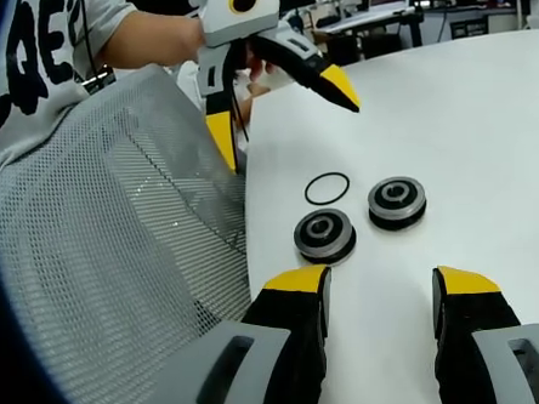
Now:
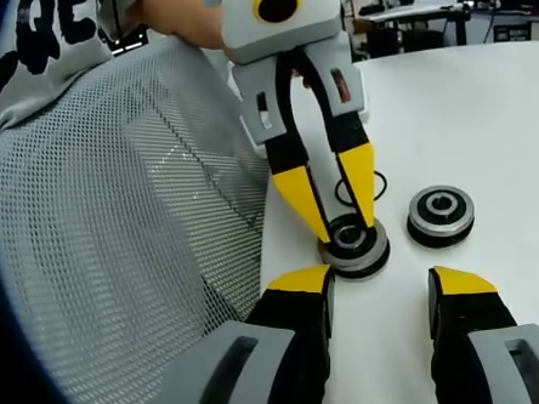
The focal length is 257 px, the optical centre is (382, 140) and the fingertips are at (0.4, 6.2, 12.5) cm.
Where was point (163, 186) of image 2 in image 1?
[145, 213]
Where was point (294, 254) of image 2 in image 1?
[277, 256]
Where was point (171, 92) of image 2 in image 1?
[142, 123]
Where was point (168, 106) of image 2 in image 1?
[142, 136]
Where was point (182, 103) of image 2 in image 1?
[155, 132]
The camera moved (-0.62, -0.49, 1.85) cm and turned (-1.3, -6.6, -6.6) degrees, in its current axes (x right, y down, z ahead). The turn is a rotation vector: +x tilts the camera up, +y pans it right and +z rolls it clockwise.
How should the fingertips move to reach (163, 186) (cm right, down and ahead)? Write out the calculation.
Match in image 1: (145, 213)
Lens distortion: too large to triangulate
Estimated depth ≈ 14.5 cm
Right of the camera ≈ -17.2 cm
Down from the camera ≈ 3.6 cm
Offset = (right, down, depth) - fingertips = (-17.2, 3.6, 14.5) - (0.4, 6.2, 12.5) = (-17.6, -2.6, 2.0) cm
Is that point where the fingertips would close? no
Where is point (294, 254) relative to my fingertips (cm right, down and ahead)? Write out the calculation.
Match in image 1: (277, 256)
Lens distortion: too large to triangulate
Estimated depth ≈ 15.5 cm
Right of the camera ≈ -6.0 cm
Down from the camera ≈ 7.7 cm
Offset = (right, down, depth) - fingertips = (-6.0, 7.7, 15.5) - (0.4, 6.2, 12.5) = (-6.4, 1.5, 3.0) cm
Is that point where the fingertips would close? no
